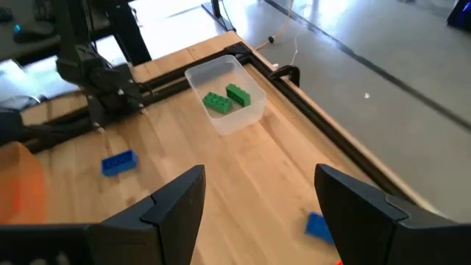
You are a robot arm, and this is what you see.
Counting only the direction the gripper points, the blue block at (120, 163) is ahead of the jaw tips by 33.0 cm.
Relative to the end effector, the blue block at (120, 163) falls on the left.
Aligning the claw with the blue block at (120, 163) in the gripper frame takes 25.2 cm left and 16.8 cm down.
